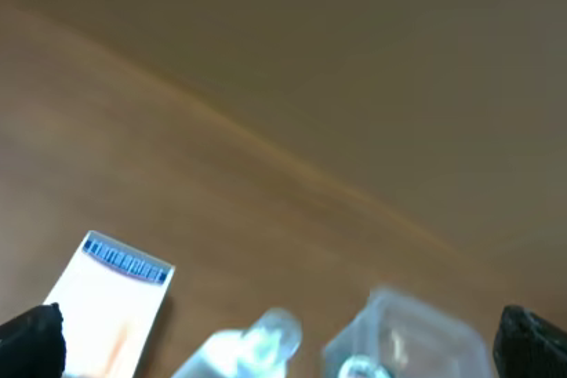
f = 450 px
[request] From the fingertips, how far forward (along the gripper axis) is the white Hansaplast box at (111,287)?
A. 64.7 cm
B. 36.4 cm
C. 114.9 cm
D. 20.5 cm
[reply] D
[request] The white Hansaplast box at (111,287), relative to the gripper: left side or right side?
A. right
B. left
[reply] B
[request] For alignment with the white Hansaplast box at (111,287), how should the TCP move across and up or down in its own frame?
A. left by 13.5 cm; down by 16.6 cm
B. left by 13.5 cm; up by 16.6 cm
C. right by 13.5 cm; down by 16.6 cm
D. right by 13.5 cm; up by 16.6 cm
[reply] A
